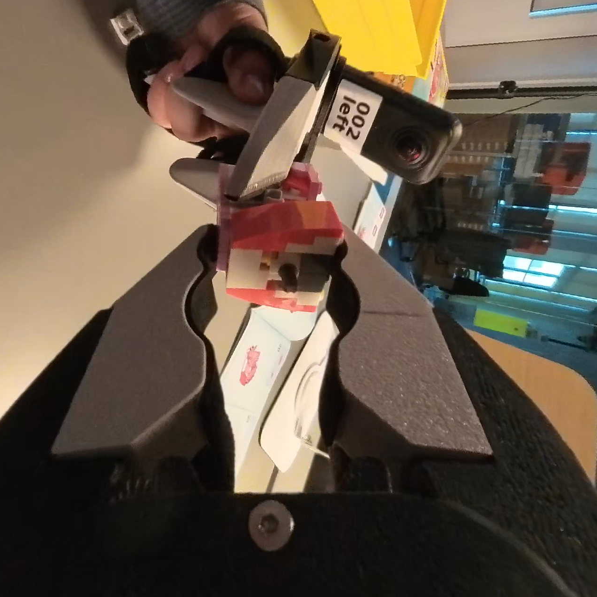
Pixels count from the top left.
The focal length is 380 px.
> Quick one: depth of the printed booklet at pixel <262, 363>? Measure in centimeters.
47.0
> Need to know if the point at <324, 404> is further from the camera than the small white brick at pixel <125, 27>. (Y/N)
N
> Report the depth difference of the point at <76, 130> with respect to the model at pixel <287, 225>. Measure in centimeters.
9.2
